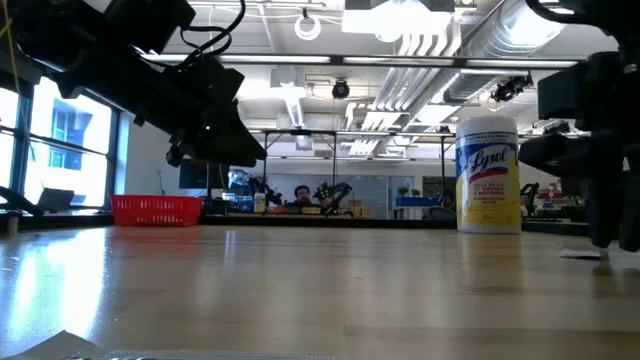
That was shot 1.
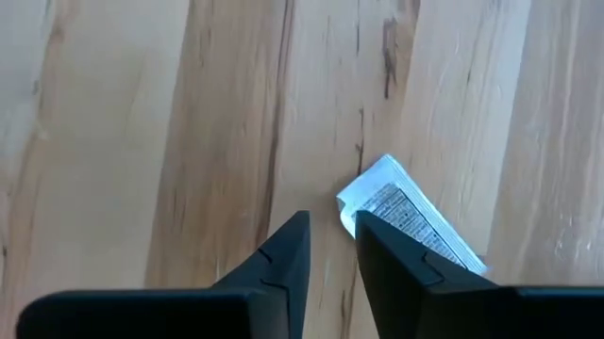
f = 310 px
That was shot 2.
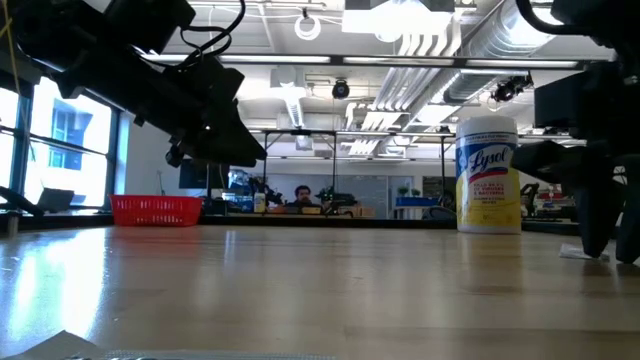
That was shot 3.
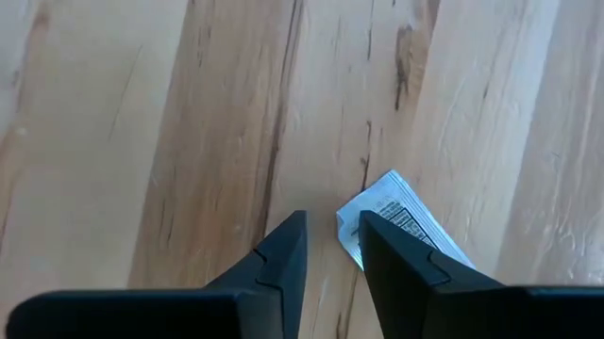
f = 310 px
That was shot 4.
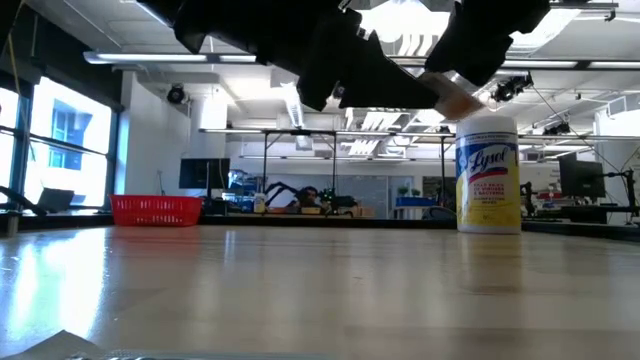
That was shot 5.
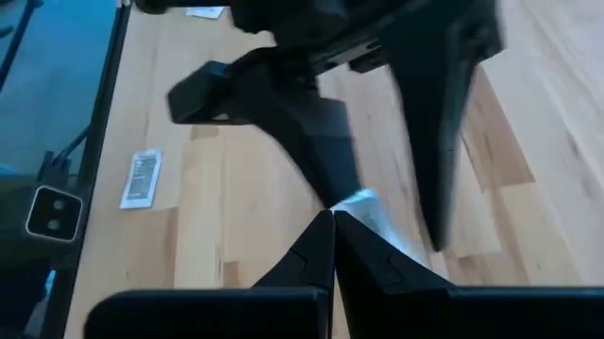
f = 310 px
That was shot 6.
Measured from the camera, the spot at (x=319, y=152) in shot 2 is 11.5 cm away.
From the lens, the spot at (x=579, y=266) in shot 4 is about 11.1 cm away.
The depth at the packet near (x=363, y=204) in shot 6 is 13.0 cm.
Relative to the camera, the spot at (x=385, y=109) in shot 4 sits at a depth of 10.6 cm.
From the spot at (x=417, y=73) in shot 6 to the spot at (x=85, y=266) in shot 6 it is 31.5 cm.
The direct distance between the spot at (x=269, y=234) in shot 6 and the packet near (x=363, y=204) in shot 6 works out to 14.7 cm.
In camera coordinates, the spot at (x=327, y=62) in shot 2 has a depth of 11.5 cm.
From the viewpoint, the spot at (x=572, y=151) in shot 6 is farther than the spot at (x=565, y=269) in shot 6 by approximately 3.4 cm.
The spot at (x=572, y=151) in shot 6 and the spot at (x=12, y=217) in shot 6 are 45.7 cm apart.
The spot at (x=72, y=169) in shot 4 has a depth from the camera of 10.1 cm.
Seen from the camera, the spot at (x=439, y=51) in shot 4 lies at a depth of 10.7 cm.
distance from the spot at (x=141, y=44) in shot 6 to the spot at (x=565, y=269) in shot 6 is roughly 48.7 cm
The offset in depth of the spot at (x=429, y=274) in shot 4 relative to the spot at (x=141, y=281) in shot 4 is -4.1 cm.
